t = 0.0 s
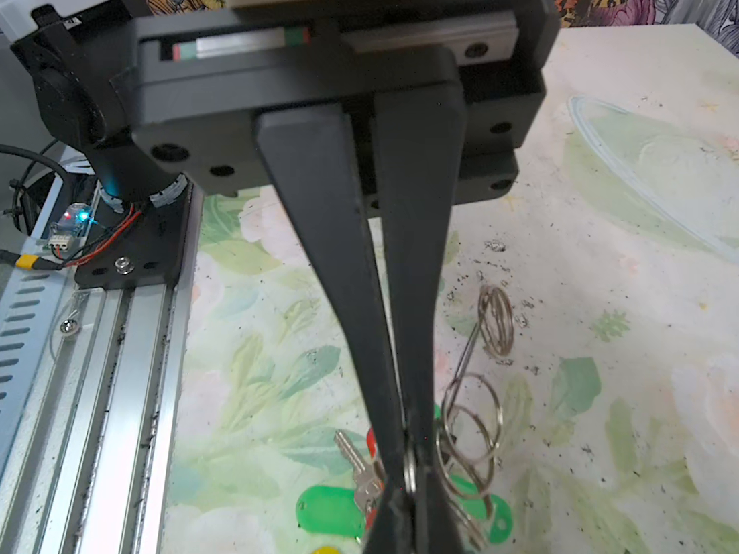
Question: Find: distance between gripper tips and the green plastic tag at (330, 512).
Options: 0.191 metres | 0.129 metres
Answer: 0.191 metres

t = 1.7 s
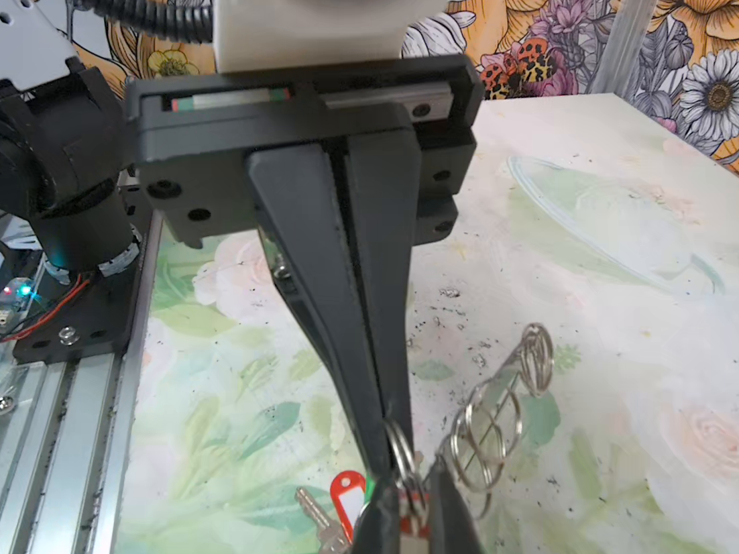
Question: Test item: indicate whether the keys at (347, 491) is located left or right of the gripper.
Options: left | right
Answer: left

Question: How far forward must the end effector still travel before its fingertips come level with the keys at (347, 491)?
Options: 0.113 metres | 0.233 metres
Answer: 0.113 metres

